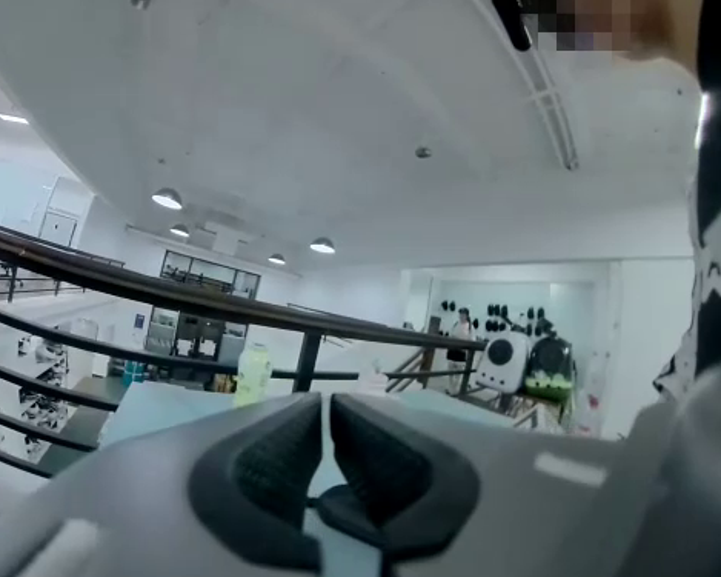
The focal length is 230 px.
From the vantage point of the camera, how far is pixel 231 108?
7.903 ft

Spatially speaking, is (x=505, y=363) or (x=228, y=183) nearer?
(x=505, y=363)

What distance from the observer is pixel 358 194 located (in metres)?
4.47

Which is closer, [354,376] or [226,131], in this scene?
[354,376]

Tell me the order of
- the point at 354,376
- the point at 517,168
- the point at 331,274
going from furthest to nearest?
1. the point at 331,274
2. the point at 517,168
3. the point at 354,376

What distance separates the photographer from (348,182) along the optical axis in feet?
13.55

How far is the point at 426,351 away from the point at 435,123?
11.035 feet

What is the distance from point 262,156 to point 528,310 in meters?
5.98

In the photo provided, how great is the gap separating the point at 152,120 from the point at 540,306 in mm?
7758

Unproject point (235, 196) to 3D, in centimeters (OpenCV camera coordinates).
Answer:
(-285.8, -217.2, 467.3)

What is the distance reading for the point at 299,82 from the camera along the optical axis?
215.1 cm

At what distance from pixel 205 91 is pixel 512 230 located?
4718 mm

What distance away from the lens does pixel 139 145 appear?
103.28 inches

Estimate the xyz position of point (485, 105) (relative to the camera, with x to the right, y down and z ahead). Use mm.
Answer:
(1544, -2114, 2183)

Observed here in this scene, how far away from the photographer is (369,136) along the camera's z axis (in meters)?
3.00

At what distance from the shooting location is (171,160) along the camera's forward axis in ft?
10.58

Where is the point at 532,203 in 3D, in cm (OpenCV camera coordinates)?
(254.5, -119.1, 295.1)

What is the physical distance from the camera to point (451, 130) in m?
2.67

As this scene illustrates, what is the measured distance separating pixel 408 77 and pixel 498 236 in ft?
8.18

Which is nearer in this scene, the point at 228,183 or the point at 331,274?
the point at 228,183

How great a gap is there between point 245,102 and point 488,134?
10.812 ft

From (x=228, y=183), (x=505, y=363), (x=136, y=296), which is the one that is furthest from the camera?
(x=228, y=183)

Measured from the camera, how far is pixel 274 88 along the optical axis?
2205 mm
